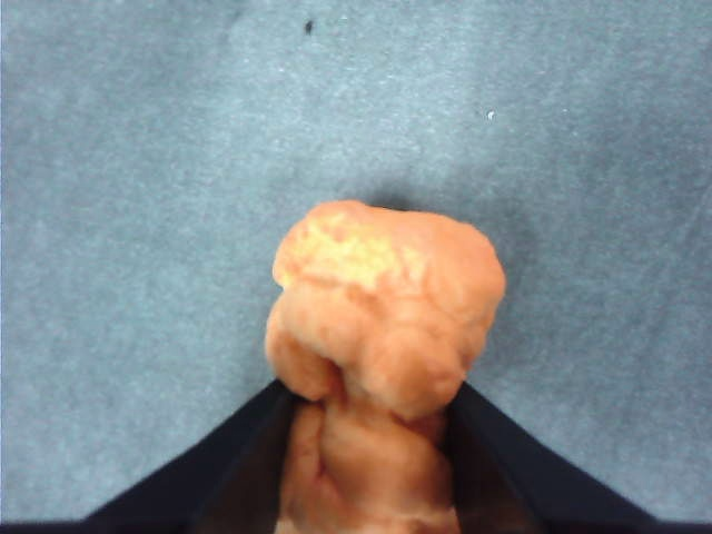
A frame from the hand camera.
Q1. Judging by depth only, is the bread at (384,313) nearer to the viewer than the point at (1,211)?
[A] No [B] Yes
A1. B

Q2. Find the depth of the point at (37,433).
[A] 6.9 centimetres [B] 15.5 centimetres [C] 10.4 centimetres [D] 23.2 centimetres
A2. B

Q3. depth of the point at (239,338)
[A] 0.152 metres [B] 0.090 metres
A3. A

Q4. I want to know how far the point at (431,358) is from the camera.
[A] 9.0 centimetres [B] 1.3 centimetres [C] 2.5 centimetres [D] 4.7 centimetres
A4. A

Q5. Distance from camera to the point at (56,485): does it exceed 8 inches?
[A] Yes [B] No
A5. B

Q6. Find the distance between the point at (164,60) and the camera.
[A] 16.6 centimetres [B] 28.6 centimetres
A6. A

